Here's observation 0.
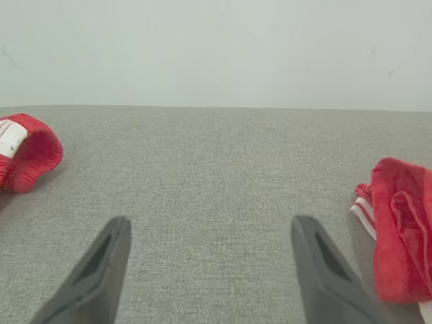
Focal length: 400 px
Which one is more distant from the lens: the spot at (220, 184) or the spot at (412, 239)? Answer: the spot at (220, 184)
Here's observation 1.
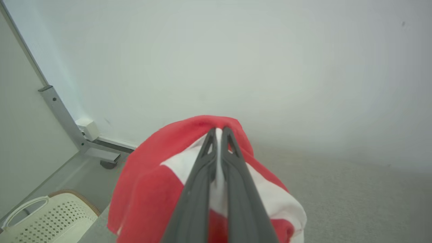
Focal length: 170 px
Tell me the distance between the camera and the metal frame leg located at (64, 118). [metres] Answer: about 0.639 meters
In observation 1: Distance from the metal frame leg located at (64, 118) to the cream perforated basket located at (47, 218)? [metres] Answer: about 0.365 meters
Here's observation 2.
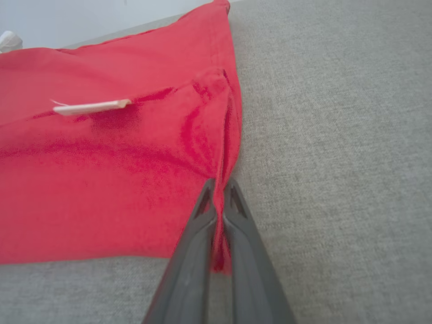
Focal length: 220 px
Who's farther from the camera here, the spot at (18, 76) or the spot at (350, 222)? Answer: the spot at (18, 76)
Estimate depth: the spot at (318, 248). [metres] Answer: about 0.083 meters
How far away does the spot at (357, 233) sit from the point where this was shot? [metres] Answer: about 0.084 meters
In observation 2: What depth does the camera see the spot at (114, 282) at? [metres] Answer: about 0.094 meters
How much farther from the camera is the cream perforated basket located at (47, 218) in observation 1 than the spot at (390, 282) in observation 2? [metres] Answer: 0.412 meters
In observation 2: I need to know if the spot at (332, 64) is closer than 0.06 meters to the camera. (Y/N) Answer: N
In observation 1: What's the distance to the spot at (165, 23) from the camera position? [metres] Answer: about 0.416 meters
